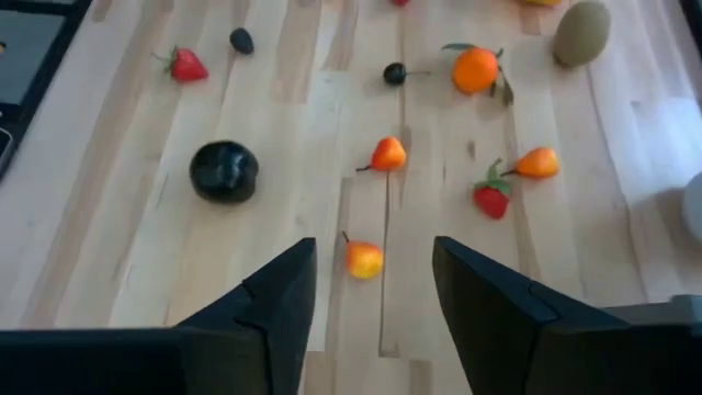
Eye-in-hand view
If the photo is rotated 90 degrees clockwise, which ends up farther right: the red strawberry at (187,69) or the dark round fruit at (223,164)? the red strawberry
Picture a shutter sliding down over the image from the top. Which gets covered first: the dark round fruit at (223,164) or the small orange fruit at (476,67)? the small orange fruit
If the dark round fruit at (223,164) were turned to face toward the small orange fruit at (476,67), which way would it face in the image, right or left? right
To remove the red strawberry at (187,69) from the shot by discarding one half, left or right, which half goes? left
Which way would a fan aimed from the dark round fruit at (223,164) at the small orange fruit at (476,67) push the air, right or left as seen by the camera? right
